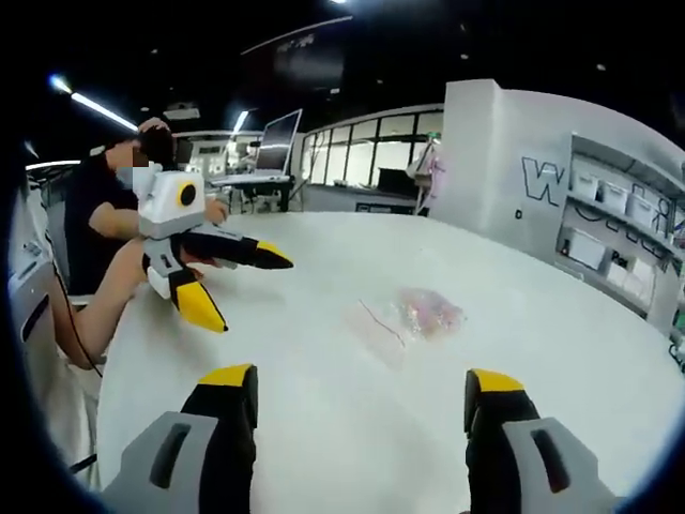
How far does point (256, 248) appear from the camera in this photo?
0.730ft

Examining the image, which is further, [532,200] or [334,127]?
[334,127]

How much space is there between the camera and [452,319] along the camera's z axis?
27.6cm

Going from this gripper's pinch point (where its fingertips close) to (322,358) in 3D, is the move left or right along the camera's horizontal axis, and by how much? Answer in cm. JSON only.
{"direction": "left", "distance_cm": 4.1}

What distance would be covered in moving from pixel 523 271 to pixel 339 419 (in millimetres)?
692

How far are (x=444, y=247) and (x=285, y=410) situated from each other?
0.617m

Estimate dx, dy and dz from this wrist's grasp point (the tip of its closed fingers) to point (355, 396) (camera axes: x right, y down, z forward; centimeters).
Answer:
(-1.1, 4.6, 3.0)

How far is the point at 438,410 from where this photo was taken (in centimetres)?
14.8

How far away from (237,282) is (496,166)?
3470 mm

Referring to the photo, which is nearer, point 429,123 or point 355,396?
point 355,396

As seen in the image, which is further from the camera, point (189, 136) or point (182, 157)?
point (189, 136)

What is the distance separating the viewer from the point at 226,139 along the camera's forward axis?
379.2cm

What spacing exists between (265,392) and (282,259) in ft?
0.440

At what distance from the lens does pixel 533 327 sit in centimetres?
27.2

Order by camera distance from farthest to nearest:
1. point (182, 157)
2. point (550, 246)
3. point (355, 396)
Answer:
point (182, 157) > point (550, 246) > point (355, 396)

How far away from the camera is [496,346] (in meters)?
0.229

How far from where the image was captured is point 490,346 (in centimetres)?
22.8

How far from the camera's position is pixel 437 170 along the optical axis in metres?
3.235

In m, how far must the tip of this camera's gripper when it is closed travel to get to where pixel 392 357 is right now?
0.087

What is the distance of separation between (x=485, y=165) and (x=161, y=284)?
3.562 metres

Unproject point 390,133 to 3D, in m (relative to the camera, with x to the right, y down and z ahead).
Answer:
(0.712, -2.783, 4.081)

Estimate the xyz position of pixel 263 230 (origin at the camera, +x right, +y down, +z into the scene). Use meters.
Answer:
(-0.232, -0.093, 0.535)

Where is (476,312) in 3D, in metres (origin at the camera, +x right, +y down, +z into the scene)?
(0.183, 0.068, 0.305)

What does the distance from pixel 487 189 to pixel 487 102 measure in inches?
55.30

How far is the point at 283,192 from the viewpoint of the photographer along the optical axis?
854 millimetres

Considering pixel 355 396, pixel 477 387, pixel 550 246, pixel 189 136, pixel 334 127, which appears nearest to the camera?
pixel 477 387

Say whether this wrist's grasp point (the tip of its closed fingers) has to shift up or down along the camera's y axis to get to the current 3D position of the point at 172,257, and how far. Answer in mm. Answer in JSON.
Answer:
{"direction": "up", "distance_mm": 65}
